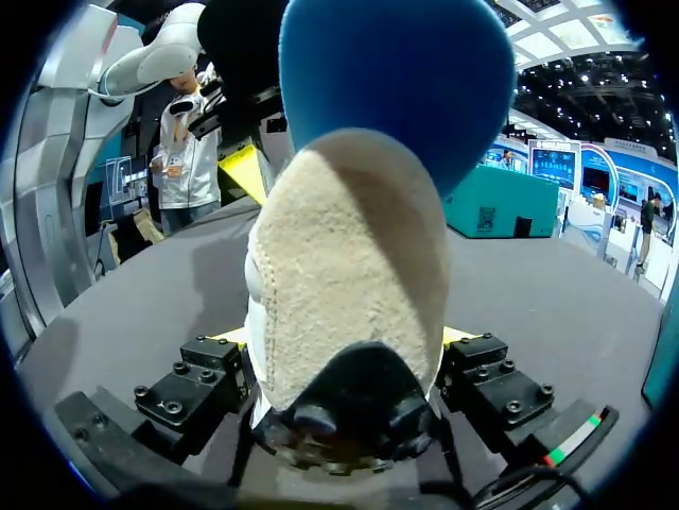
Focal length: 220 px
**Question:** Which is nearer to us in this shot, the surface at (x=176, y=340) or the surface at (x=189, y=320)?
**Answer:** The surface at (x=176, y=340).

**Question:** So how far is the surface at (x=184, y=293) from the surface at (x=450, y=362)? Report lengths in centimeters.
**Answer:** 24.8 centimeters.

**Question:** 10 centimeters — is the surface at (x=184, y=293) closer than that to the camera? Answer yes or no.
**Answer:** No.

